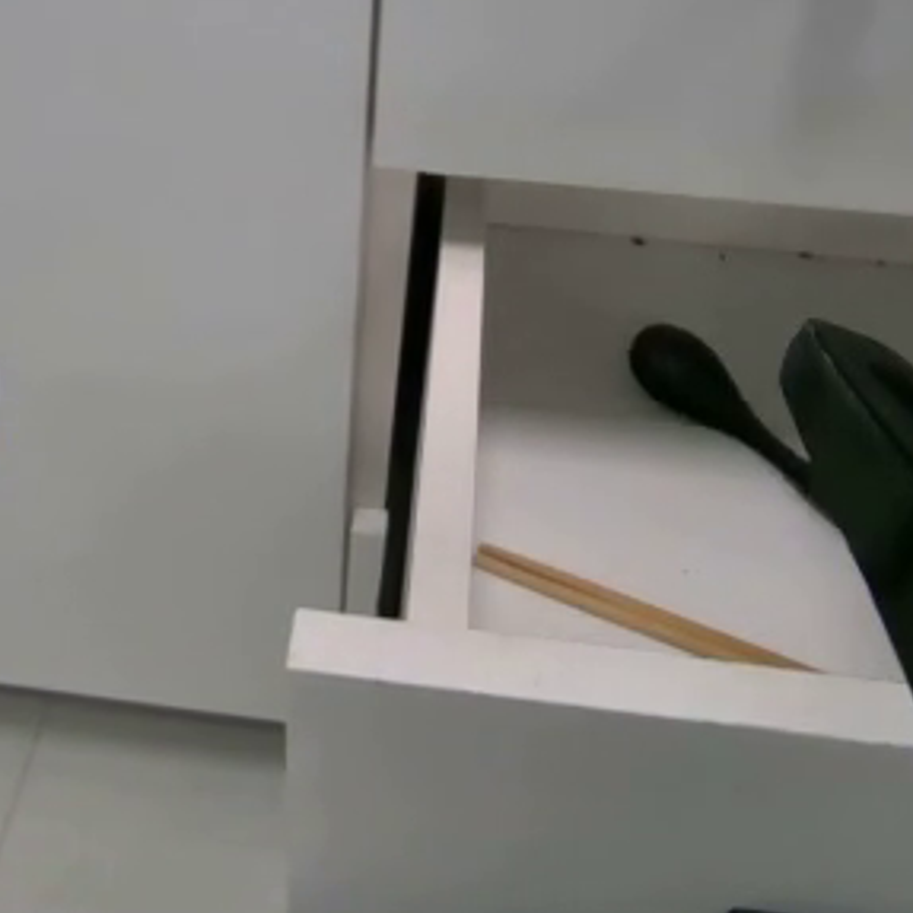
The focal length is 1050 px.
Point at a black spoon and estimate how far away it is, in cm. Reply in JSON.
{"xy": [726, 399], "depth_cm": 55.6}
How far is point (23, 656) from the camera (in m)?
0.67
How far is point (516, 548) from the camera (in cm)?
49.7
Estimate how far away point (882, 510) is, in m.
0.11
